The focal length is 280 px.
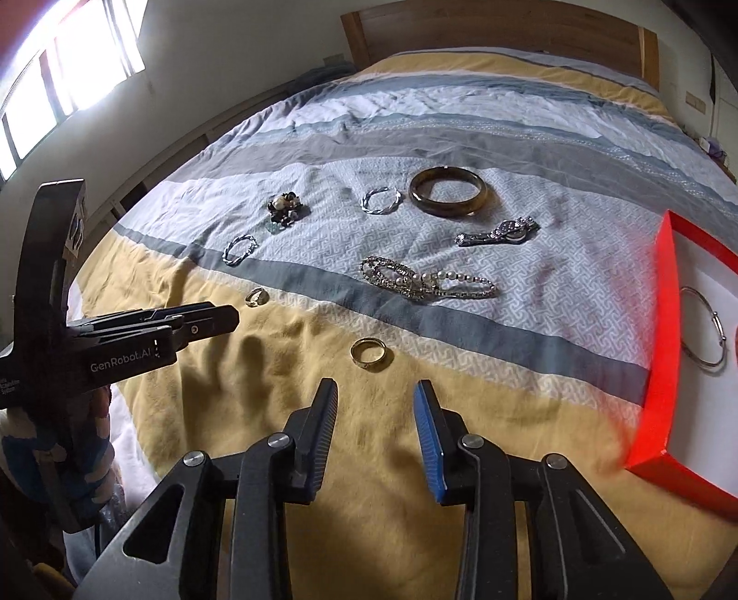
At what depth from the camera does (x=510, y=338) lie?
0.147 m

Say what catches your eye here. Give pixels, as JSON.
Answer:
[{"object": "thin wire bangle", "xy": [705, 333]}, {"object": "red tray", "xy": [664, 323]}]

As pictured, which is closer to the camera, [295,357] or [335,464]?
[335,464]

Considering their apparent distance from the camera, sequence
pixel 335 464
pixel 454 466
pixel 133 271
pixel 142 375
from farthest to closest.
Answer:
pixel 133 271
pixel 142 375
pixel 335 464
pixel 454 466

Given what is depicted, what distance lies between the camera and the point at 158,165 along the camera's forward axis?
0.969m

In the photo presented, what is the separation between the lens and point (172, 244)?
32.8 cm

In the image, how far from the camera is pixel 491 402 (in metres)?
0.129

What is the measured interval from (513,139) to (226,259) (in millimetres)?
395

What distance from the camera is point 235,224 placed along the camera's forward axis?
297mm

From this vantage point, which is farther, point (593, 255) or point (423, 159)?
point (423, 159)

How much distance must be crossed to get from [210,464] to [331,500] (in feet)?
0.246

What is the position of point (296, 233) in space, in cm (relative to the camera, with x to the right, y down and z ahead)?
(-7.3, -7.5, 24.9)

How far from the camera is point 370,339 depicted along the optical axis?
0.166 meters

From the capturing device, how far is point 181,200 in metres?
0.445

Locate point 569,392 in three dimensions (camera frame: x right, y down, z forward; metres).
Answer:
(0.101, 0.041, 0.119)

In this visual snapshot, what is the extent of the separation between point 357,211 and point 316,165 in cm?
16.0

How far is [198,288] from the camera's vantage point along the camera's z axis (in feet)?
0.810

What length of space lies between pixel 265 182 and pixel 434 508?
0.411 metres
